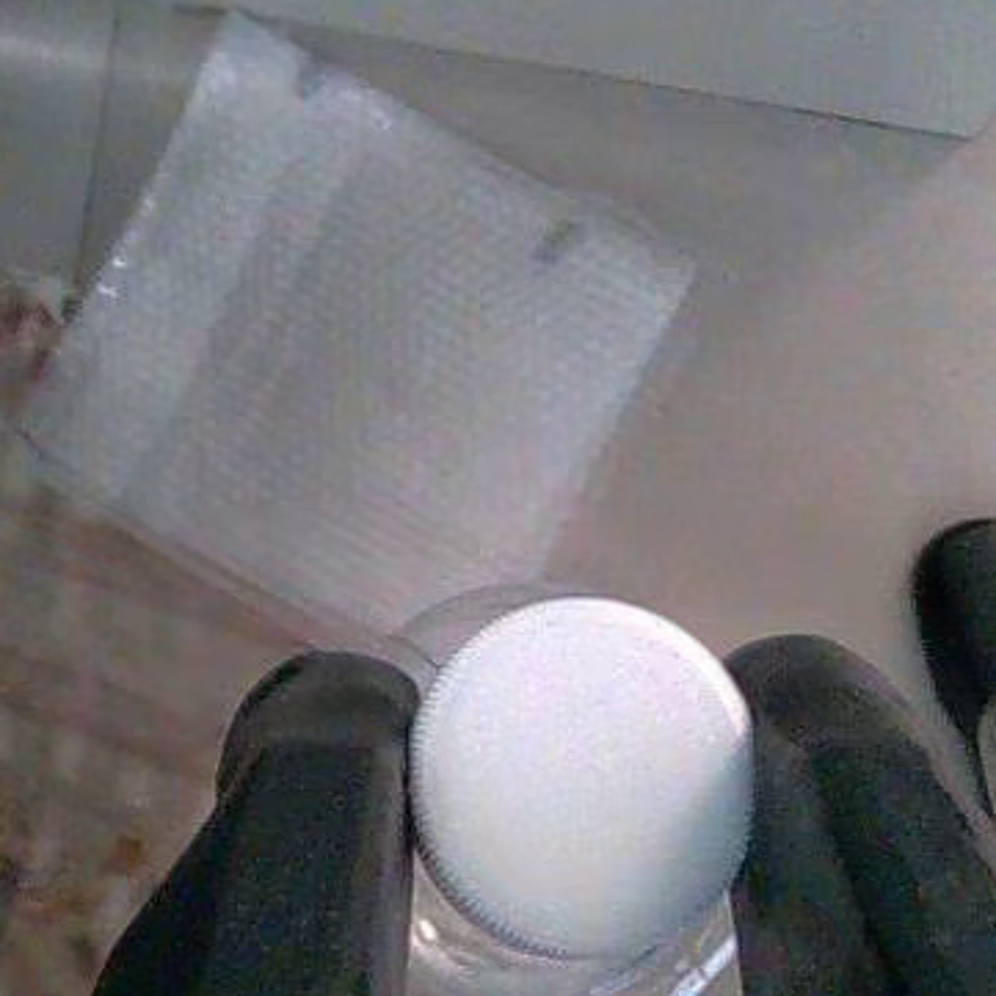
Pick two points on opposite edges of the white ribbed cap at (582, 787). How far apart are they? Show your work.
Physical span ~ 2.7 cm
Edge pixels: (582, 600), (582, 955)
Apparent span = 955 - 600 = 355 px
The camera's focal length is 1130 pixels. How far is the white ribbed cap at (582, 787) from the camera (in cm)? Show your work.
Distance from the camera = focal length * physical span / apparent span = 1130 * 2.7 / 355 = 8.6 cm
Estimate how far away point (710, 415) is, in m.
0.615
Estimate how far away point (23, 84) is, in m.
0.670
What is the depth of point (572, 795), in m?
0.086
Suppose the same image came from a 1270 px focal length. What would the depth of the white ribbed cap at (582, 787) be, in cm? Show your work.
Distance from the camera = focal length * physical span / apparent span = 1270 * 2.7 / 355 = 9.7 cm
